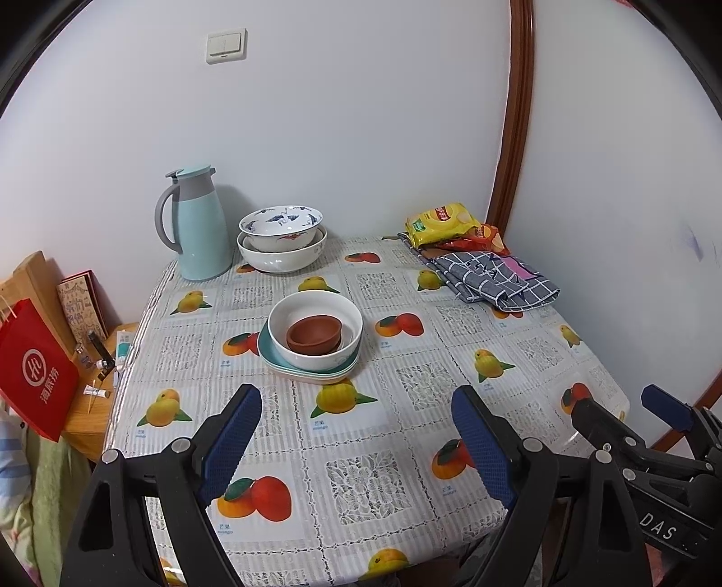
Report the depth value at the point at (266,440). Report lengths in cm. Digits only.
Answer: 29.1
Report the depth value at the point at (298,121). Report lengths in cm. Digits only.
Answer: 51.7
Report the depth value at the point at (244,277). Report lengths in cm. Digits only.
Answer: 54.9
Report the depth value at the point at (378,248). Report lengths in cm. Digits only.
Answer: 68.5
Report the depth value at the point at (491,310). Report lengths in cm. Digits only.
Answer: 50.7
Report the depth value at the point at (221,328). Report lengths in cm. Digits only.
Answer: 42.7
